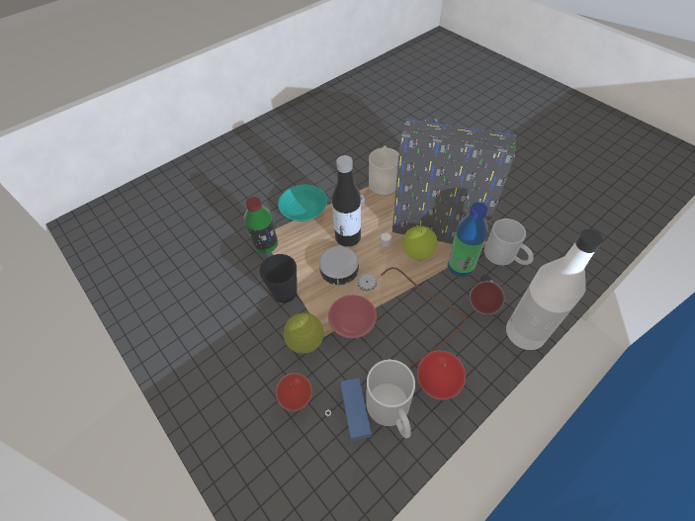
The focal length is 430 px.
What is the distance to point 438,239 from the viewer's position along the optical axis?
971 mm

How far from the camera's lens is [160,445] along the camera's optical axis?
5.229 ft

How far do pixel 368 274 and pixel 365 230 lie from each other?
12.3 cm

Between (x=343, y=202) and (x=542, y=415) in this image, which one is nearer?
(x=343, y=202)

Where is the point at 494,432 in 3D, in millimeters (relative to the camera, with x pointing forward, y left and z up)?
(1582, -544, -635)

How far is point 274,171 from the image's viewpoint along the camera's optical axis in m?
1.130

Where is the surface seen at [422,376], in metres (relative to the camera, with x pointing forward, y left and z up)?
(0.738, -0.130, -0.199)

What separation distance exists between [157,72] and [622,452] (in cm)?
122.5

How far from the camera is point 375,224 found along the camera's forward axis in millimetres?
1011

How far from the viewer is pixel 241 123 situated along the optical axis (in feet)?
4.084

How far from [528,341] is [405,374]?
25.6 cm

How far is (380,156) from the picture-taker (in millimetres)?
1059

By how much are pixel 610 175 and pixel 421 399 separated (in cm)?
78.0

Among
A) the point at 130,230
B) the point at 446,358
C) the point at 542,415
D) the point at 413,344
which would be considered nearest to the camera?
the point at 446,358

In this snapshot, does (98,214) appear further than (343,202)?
Yes

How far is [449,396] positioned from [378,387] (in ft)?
0.425

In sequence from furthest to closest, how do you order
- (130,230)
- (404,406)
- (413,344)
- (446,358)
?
(130,230)
(413,344)
(446,358)
(404,406)

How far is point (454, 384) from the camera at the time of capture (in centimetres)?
72.0

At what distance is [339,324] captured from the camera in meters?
0.857

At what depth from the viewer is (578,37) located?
3.967 ft

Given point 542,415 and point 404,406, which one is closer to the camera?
point 404,406

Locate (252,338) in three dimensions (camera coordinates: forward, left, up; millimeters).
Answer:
(853, 189, -155)

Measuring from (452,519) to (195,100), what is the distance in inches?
59.59
